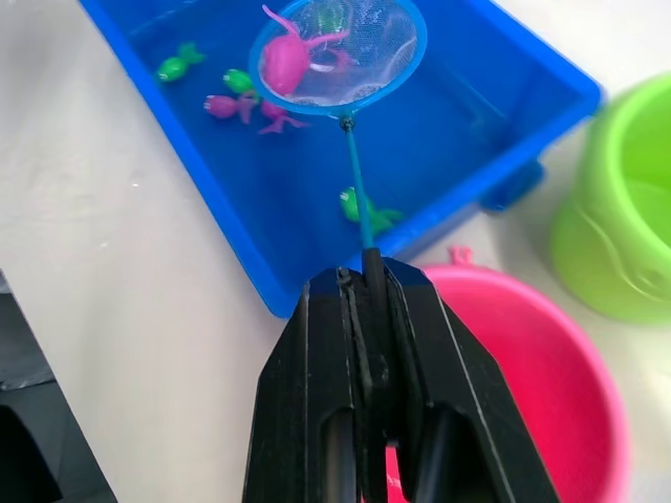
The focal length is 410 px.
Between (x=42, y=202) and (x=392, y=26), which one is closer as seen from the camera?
(x=392, y=26)

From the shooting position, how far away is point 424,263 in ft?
0.83

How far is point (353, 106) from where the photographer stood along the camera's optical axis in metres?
0.17

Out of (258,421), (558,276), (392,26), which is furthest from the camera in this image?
(558,276)

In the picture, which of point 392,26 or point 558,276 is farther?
point 558,276

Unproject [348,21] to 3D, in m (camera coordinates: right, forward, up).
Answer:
(0.006, 0.179, 0.099)

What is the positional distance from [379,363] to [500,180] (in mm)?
168

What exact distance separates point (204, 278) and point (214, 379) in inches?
2.68

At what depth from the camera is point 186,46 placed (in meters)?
0.33

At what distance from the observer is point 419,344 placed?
0.205 ft

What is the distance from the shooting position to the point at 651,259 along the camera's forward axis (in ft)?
0.54

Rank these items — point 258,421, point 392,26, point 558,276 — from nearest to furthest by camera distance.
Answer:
point 258,421 < point 392,26 < point 558,276

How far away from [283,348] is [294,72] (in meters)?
0.15

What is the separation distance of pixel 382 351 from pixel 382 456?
0.62 inches

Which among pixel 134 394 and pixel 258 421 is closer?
pixel 258 421

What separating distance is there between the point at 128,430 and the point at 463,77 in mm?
315

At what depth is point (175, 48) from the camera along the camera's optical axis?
331mm

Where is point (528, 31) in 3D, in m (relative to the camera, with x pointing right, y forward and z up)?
(0.109, 0.229, 0.121)

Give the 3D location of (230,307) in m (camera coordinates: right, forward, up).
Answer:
(-0.068, 0.272, -0.039)

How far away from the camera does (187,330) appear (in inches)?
10.70

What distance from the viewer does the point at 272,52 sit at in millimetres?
186

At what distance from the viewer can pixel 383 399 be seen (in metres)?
0.06

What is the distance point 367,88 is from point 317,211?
104 mm
